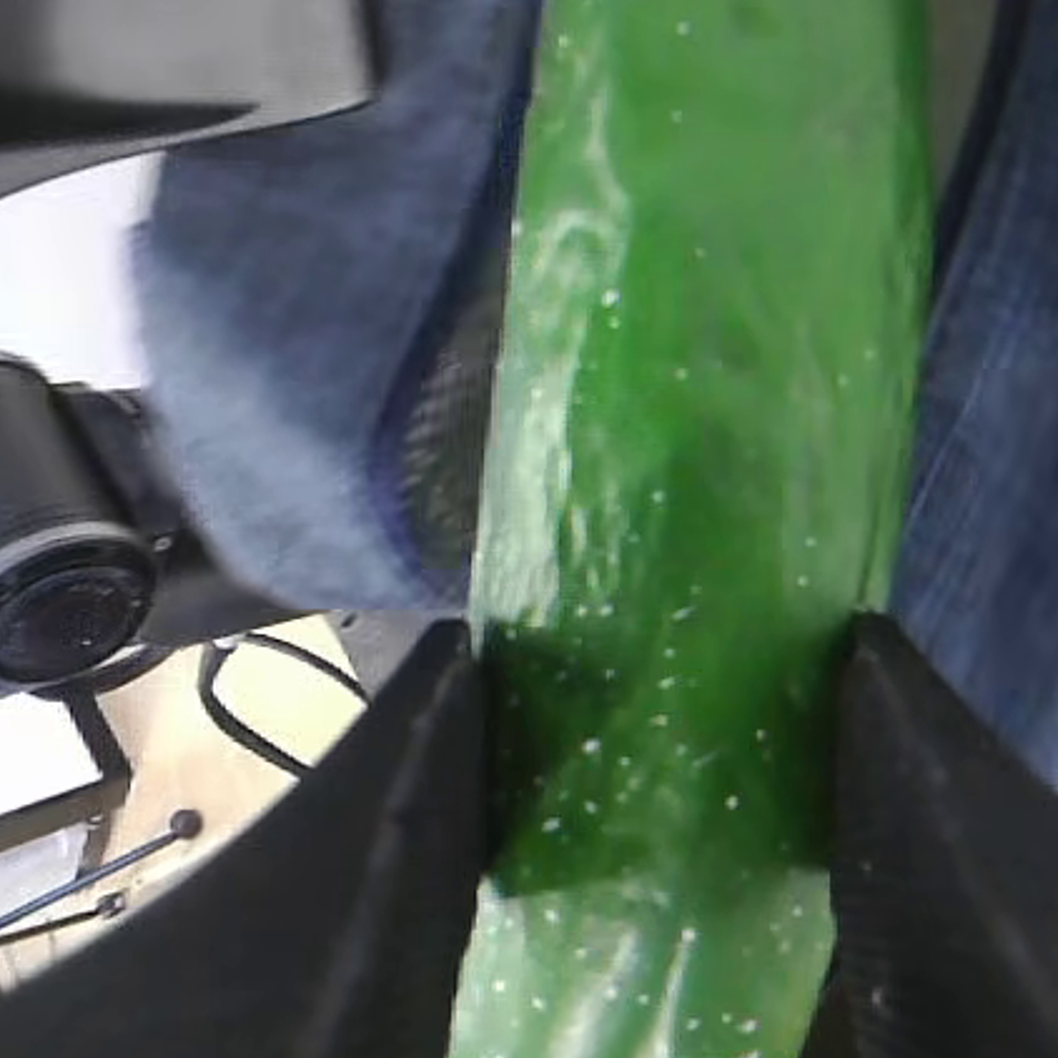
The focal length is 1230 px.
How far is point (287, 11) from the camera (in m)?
0.130
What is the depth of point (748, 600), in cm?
10.8
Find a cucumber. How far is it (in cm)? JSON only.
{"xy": [703, 437], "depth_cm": 10.7}
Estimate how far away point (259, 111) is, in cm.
13.6
